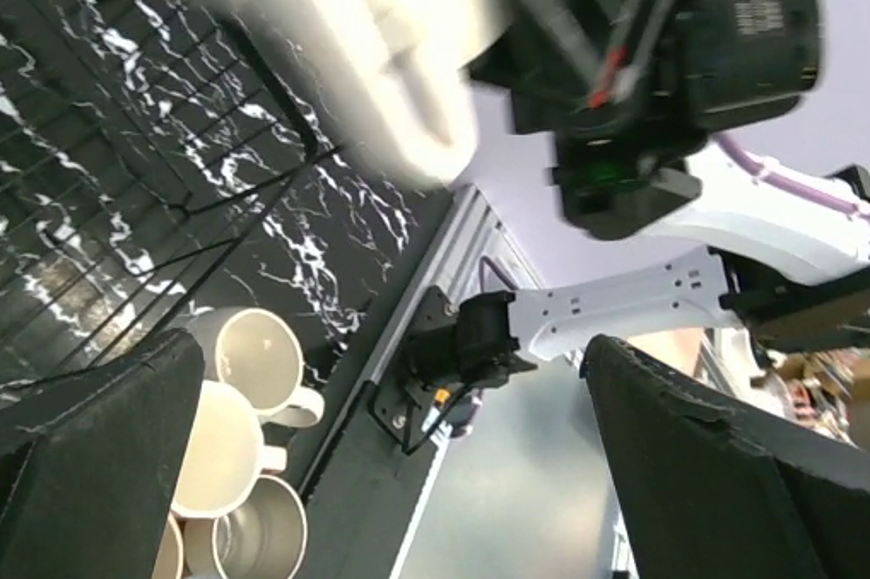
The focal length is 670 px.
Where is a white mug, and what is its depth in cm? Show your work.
Position in the image: (224, 458)
Edge pixels: (220, 517), (249, 404)
Size in the image = sqrt((249 - 220)^2 + (517 - 404)^2) = 117 px
True size: about 7.0 cm
Distance = focal length * true size / size in the image = 670 * 7.0 / 117 = 40.1 cm
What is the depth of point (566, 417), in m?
0.97
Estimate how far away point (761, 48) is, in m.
0.27
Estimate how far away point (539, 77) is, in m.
0.20
